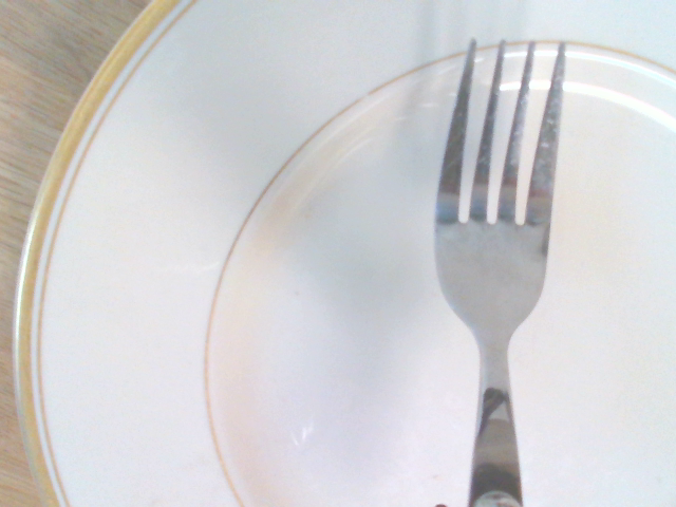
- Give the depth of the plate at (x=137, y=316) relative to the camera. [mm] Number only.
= 155
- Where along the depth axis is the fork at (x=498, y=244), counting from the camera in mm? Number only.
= 142
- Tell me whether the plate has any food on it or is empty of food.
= Empty of food
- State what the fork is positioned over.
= The fork is over a white plate.
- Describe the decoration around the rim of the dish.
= The rim has a gold band along its edge with thin gold lines inside it.
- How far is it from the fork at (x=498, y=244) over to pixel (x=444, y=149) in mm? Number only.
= 33
